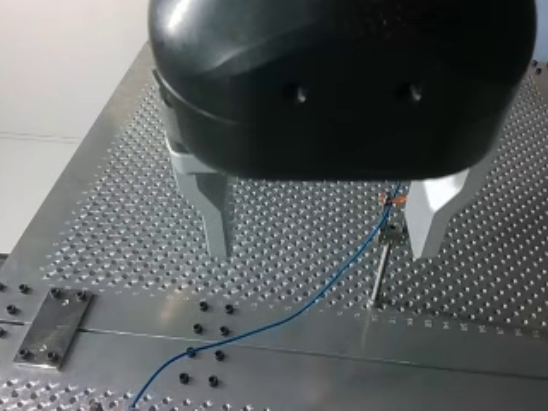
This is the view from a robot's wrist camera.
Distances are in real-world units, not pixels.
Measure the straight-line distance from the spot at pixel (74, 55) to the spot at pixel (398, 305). 1489mm
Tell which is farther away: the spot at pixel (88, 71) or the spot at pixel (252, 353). The spot at pixel (88, 71)
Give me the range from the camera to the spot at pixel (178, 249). 665mm
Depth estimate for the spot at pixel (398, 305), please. 603mm
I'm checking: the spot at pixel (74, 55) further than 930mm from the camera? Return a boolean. True
